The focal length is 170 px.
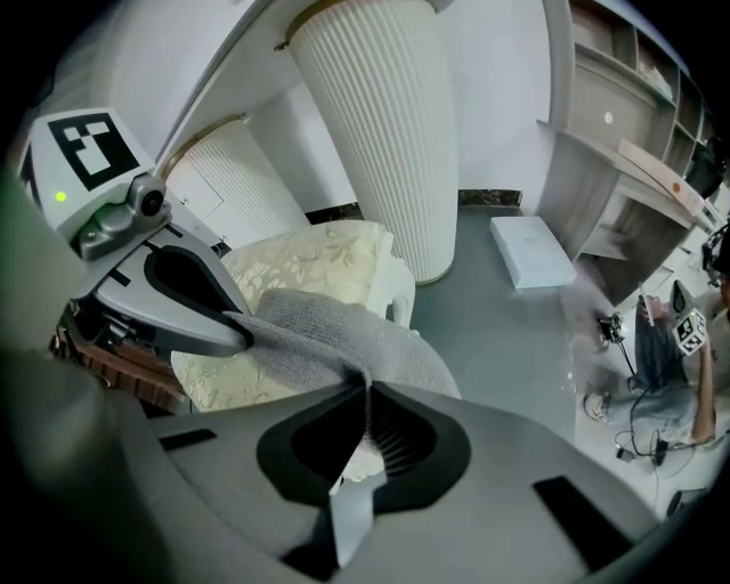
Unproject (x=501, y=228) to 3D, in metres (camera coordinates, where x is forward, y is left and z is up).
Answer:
(0.570, -0.549, 0.271)

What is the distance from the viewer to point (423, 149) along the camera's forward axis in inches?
10.27

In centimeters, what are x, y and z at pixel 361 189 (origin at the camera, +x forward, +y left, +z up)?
(39.7, 1.4, 26.8)

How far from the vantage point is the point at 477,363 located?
1.410ft

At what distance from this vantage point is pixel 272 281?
6.50 inches

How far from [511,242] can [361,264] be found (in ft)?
2.263

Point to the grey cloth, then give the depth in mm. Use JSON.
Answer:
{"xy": [330, 338], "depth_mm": 117}

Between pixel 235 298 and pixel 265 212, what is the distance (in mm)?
690

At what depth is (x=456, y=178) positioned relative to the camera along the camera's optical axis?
343mm

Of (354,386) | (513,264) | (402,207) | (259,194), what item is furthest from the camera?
(259,194)

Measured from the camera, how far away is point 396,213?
40.1 cm

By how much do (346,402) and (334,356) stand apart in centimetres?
3.8

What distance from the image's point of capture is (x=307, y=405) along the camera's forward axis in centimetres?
6.8

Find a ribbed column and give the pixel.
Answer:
[388,127]

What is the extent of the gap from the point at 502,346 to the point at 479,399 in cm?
17.2

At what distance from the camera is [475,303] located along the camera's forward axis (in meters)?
0.519

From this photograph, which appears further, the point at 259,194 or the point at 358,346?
the point at 259,194

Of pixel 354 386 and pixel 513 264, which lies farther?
pixel 513 264

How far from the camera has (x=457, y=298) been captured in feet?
1.800
